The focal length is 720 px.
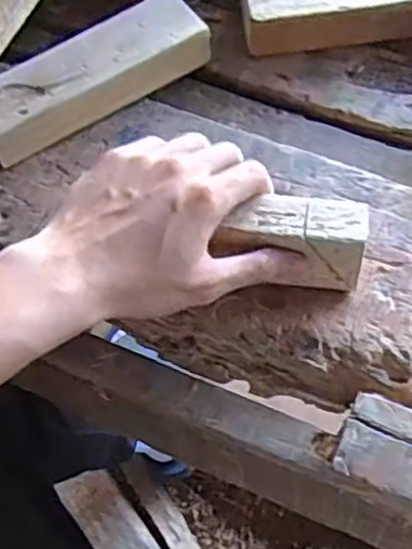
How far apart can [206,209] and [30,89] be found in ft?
0.623

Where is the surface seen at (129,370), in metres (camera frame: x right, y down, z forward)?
(-0.048, 0.060, 0.450)

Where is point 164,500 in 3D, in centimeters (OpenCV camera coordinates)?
(-6.2, 34.3, 107.6)

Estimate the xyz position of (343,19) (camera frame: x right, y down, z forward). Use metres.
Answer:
(0.097, -0.178, 0.520)

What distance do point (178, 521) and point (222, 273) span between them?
76.1cm

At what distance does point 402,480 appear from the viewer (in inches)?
15.30

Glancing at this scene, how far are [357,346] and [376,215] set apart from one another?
0.095 m

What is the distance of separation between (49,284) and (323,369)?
17.5 centimetres

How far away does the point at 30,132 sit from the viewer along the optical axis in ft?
1.633

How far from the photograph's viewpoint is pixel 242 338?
446 millimetres

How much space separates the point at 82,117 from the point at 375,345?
255 millimetres

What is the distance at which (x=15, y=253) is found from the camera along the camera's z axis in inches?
14.49

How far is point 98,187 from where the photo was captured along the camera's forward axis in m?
0.393

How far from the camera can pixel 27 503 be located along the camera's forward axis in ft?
1.710

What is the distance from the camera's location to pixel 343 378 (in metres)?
0.434

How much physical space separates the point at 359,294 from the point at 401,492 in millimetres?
123

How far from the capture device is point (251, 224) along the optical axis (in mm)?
419

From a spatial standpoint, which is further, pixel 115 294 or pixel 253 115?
pixel 253 115

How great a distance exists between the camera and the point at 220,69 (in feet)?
1.792
